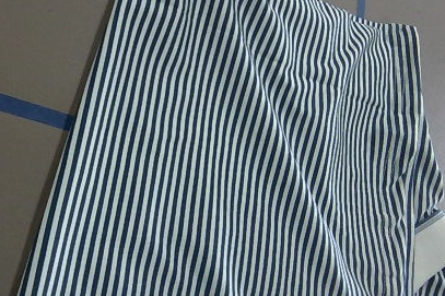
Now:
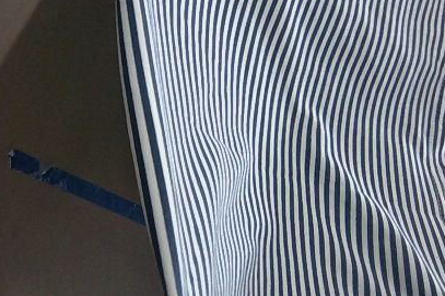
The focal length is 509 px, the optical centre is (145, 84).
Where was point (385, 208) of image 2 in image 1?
out of view
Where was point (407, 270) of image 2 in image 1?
out of view
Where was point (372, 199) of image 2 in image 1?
out of view
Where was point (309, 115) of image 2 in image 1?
out of view
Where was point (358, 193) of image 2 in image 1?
out of view
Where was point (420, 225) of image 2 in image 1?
out of view
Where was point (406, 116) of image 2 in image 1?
out of view
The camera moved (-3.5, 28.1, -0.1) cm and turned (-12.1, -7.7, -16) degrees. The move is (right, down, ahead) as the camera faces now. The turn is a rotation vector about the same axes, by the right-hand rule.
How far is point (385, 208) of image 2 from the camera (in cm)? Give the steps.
Match in image 1: out of view, so can't triangulate
Depth ≈ 36.8 cm
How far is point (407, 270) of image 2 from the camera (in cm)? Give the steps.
Match in image 1: out of view, so can't triangulate
Depth ≈ 34.1 cm
